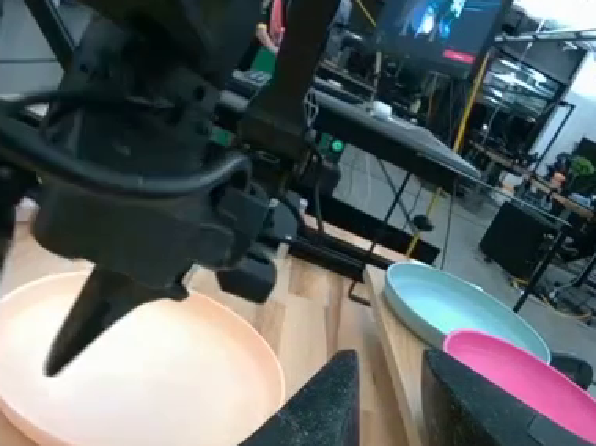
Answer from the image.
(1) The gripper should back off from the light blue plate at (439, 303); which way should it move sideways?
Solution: left
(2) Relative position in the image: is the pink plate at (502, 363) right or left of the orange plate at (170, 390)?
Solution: right
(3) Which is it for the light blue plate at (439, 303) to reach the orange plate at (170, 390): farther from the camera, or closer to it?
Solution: closer
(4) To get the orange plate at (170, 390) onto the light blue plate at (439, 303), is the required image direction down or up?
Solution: up
